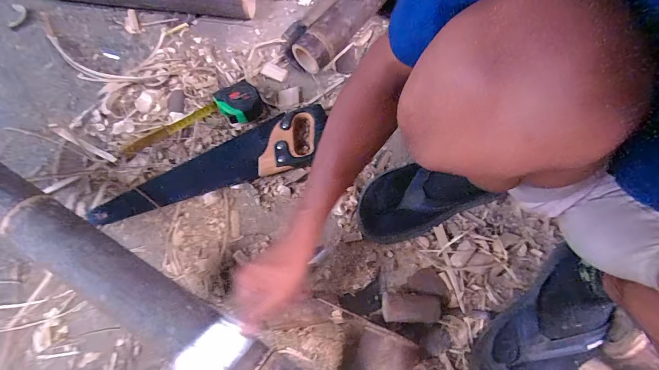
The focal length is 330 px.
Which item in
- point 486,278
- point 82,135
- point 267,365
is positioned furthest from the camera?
point 82,135

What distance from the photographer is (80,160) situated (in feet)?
2.084

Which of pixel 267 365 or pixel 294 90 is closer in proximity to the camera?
pixel 267 365

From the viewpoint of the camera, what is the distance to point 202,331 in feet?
1.295

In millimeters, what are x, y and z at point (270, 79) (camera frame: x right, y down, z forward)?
(-122, -218, 681)

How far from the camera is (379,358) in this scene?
0.446m

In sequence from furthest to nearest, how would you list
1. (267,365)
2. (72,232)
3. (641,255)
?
(72,232)
(267,365)
(641,255)

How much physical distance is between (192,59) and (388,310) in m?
0.636

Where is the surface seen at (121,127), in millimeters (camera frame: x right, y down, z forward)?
(-405, -112, 644)

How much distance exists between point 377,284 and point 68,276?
0.426 m

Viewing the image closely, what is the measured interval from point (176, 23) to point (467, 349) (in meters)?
0.845

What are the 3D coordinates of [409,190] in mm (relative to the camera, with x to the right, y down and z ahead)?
(135, 10, 556)

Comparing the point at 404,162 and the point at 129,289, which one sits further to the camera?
the point at 404,162

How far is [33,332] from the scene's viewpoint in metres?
0.518

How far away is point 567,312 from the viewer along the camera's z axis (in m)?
0.459

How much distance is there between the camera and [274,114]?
2.125 ft

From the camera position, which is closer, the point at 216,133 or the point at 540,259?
the point at 540,259

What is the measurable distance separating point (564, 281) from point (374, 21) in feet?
1.973

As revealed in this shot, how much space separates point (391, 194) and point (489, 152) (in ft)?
1.257

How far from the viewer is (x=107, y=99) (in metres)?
0.660

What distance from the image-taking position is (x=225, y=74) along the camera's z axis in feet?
2.234

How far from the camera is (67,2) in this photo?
761mm

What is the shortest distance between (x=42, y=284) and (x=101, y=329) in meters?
0.136
